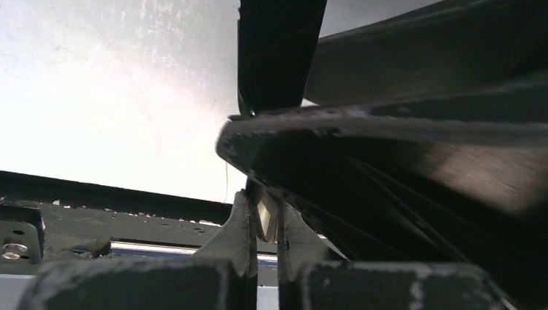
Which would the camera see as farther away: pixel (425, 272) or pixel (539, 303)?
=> pixel (539, 303)
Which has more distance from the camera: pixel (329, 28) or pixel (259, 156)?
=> pixel (329, 28)
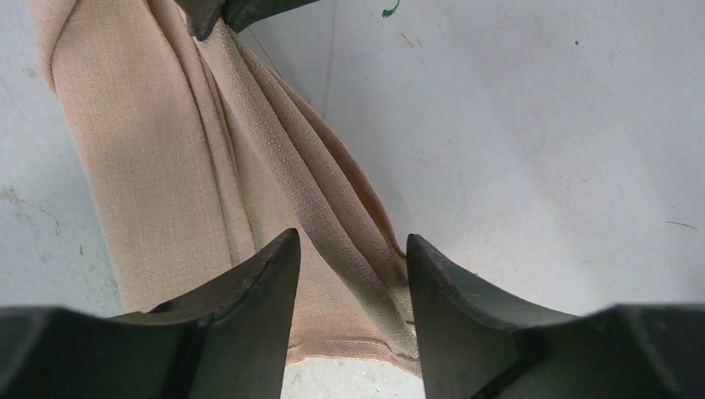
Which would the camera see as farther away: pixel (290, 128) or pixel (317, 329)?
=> pixel (317, 329)
